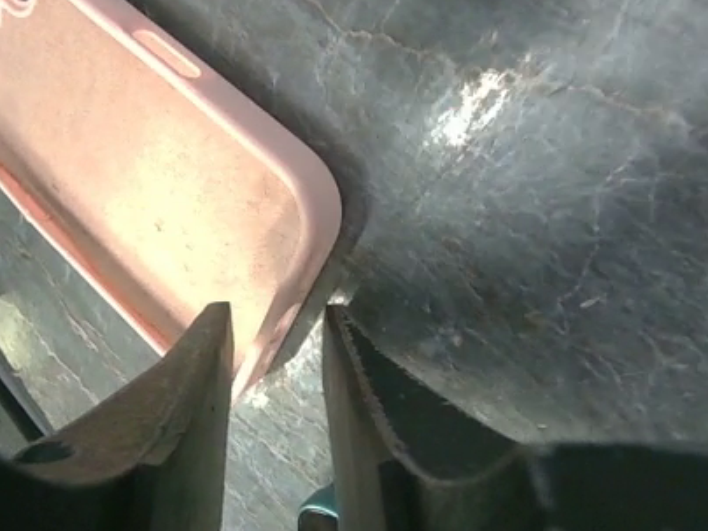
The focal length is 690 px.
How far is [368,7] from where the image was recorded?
0.122 m

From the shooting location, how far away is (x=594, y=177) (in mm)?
111

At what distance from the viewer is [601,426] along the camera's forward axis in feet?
0.414

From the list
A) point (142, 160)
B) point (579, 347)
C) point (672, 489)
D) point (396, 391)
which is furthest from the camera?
point (142, 160)

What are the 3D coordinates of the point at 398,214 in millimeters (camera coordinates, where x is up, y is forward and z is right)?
(10, 135, 8)

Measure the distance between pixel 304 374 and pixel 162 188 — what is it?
58 mm

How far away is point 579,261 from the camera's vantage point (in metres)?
0.118

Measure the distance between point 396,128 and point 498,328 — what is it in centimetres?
4.2

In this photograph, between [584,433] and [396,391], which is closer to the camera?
[396,391]

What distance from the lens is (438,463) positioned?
0.071 metres

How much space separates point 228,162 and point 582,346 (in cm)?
8.2

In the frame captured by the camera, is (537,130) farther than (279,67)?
No

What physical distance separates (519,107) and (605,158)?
0.016 m

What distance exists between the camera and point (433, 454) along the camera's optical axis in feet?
0.242

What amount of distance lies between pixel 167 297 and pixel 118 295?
0.014m

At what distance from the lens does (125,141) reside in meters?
0.171

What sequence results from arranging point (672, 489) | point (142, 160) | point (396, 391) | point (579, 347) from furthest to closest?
point (142, 160) → point (579, 347) → point (396, 391) → point (672, 489)

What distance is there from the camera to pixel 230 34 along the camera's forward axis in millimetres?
143

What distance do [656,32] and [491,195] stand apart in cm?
3.6

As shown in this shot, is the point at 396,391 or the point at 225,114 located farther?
the point at 225,114

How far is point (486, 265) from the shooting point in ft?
0.419

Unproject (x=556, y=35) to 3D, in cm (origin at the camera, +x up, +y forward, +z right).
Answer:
(3.5, 10.6, 3.1)

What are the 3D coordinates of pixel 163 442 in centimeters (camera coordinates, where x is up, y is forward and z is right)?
(-2.0, 7.6, -2.1)
